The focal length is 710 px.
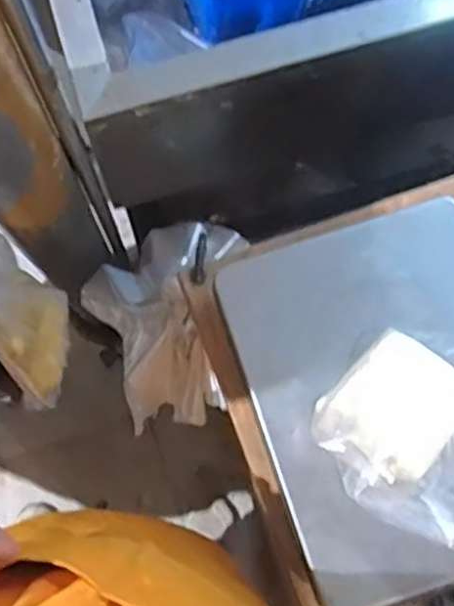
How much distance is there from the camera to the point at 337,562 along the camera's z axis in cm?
63.2

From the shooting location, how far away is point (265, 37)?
0.724 meters

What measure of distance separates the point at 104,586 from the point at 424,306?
1.333 feet

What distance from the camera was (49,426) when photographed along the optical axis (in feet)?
4.791

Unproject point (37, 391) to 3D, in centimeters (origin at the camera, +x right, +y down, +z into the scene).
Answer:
(-19.3, 9.0, 71.4)

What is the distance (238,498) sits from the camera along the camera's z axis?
1410 mm

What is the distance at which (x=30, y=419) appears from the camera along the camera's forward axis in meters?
1.455

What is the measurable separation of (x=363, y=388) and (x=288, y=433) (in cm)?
9.9

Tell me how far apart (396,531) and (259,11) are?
1.883ft

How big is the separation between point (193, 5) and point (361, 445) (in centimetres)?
64.1

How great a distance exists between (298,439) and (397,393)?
0.110m

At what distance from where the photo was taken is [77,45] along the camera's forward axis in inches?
28.14

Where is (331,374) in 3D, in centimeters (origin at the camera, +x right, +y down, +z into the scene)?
(9.8, 6.8, 67.9)

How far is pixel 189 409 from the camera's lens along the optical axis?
0.961 metres

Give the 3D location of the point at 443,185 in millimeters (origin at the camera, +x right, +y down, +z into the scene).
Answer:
(235, -128, 784)

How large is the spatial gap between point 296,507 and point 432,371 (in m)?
0.175

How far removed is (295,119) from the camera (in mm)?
1162

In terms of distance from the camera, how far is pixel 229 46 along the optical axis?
0.722 m
